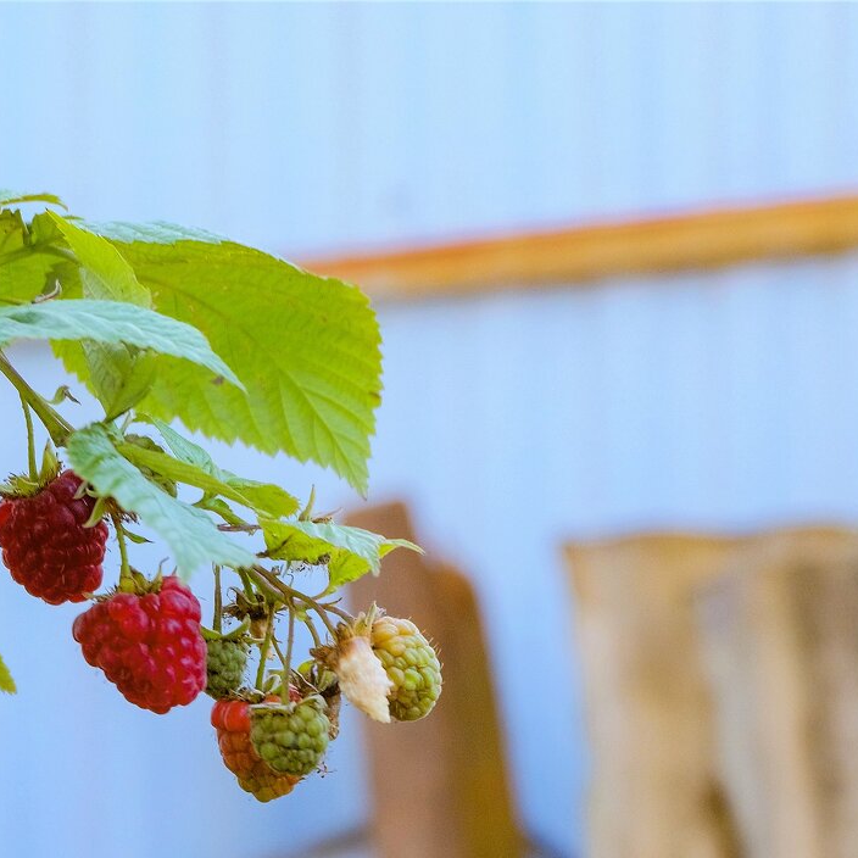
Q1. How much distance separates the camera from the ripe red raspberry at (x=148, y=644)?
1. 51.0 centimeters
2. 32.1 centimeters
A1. 2

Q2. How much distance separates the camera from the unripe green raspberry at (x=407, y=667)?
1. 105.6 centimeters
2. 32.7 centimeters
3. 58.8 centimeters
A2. 2

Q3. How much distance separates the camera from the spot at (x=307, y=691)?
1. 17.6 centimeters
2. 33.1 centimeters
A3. 2

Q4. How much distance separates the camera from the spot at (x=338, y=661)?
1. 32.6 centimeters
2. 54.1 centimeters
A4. 1

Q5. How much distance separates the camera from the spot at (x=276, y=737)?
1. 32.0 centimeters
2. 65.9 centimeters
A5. 1

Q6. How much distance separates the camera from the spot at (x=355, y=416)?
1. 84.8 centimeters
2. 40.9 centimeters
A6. 2

